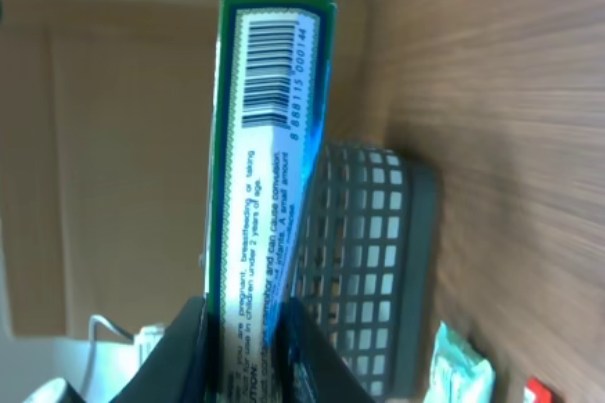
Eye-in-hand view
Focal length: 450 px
**Question:** Which horizontal direction in the frame leads the green snack packet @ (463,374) to the barcode?
**Answer:** Left

**Question:** To be at the barcode, must the green snack packet go farther from the camera or closer to it?
**Answer:** Closer

**Question:** Quick one: in the image, is the barcode down or up from the green snack packet?
**Answer:** Up

